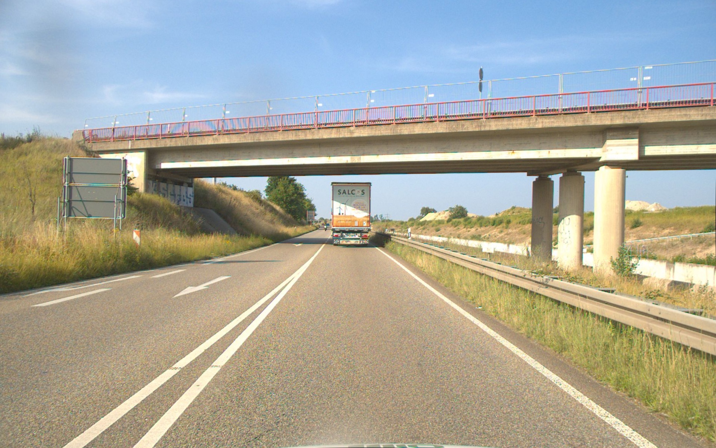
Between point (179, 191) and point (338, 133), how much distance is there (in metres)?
21.8

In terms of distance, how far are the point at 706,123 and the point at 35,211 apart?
33.2 metres

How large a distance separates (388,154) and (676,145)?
14581mm

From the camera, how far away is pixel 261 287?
1444 centimetres

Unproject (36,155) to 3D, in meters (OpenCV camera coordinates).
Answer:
(-22.03, -4.17, 40.49)

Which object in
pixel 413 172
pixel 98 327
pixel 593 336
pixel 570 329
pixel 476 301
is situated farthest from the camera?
pixel 413 172

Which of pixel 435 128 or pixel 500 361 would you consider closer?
pixel 500 361

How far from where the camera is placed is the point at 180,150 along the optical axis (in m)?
41.5

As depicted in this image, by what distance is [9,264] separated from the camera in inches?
541

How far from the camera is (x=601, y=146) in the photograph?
28990 millimetres

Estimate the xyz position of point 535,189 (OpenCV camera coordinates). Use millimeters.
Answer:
(11132, -1889, 39004)

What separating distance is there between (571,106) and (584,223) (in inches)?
307

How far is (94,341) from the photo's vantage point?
778cm

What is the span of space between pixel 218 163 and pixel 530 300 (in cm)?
3290

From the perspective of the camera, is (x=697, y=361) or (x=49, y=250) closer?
(x=697, y=361)

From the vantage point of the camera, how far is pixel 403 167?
39.0 meters

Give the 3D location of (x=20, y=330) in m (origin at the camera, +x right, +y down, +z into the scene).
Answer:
(-4.85, 1.48, 8.50)

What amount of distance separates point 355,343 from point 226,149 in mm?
33726

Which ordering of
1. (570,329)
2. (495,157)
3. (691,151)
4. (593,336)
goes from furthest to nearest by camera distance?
(495,157) → (691,151) → (570,329) → (593,336)

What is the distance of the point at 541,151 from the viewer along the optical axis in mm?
30266

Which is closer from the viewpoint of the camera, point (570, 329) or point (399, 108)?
point (570, 329)

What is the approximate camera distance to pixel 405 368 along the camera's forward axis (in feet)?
21.2

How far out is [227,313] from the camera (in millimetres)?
10339
